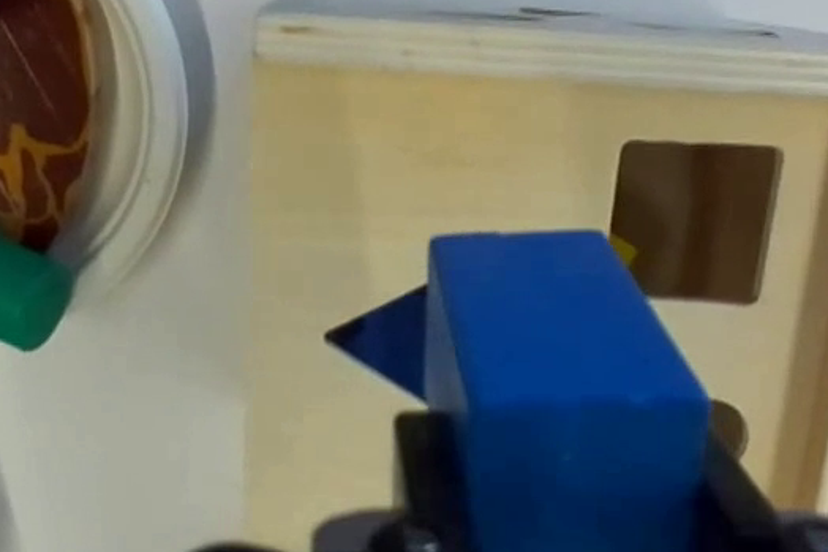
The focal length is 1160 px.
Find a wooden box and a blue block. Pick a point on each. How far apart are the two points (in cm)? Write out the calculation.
Wooden box: pixel (329, 170), depth ≈ 24.1 cm
Blue block: pixel (574, 423), depth ≈ 14.3 cm
Gap in the image plane ≈ 5.7 cm
Depth gap = 24.1 − 14.3 = 9.8 cm
Distance = √(gap in the image plane² + depth gap²) = √(5.7² + 9.8²) = 11.3 cm
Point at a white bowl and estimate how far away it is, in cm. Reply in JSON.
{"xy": [158, 108], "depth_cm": 35.6}
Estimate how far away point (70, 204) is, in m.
0.37
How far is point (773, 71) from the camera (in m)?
0.22
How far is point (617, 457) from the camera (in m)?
0.14
